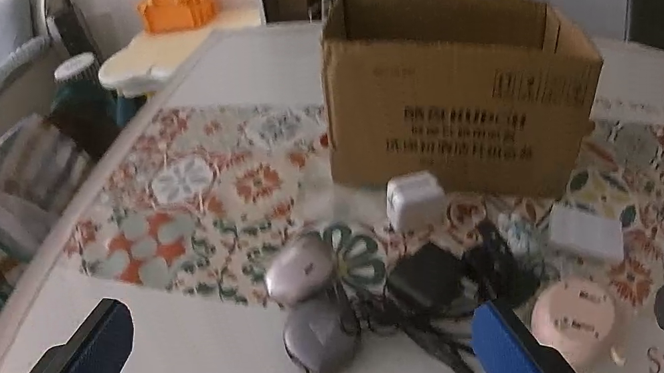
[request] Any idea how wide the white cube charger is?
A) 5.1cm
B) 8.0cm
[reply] A)
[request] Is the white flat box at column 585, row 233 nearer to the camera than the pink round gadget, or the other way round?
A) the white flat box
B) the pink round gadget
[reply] B)
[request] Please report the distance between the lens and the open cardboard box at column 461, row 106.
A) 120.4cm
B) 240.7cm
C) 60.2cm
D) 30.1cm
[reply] D)
